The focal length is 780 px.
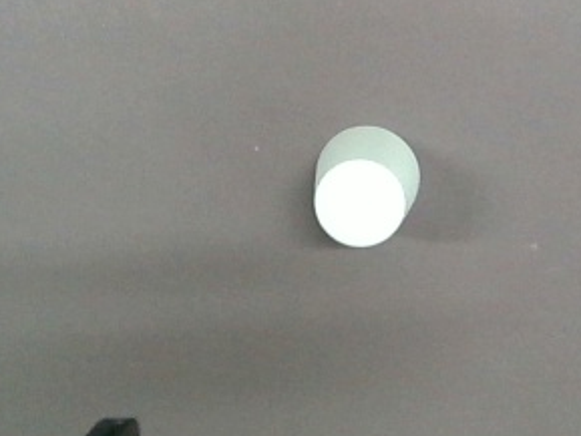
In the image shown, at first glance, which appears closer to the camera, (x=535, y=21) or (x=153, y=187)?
(x=535, y=21)

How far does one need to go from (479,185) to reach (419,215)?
49 mm

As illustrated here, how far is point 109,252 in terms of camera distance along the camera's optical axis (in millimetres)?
613

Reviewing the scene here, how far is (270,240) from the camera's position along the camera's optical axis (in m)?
0.590

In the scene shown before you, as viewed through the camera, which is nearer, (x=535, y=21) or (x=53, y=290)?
(x=535, y=21)

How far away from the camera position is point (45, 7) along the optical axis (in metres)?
0.575

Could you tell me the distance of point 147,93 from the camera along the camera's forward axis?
22.76 inches

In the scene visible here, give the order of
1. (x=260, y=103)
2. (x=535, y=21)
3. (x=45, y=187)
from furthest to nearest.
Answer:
(x=45, y=187) > (x=260, y=103) > (x=535, y=21)

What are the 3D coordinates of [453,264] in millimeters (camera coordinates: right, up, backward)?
(122, -34, -573)

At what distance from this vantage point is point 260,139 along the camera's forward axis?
57.3cm

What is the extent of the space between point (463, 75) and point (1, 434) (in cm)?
46.1

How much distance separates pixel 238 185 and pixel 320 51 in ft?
0.381

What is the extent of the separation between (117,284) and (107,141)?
10.9cm

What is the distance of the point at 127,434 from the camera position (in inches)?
6.06

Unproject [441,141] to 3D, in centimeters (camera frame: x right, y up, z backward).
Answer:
(10.9, 5.5, -55.2)

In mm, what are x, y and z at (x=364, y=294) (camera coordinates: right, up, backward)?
(57, -57, -589)

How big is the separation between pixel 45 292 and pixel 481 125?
35.4 cm

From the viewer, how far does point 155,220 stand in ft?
1.971

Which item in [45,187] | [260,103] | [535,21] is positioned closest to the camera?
[535,21]

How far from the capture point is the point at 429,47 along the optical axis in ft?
1.761

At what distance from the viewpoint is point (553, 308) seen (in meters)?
0.568

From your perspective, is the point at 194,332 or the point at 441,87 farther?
the point at 194,332

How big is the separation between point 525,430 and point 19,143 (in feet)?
1.445
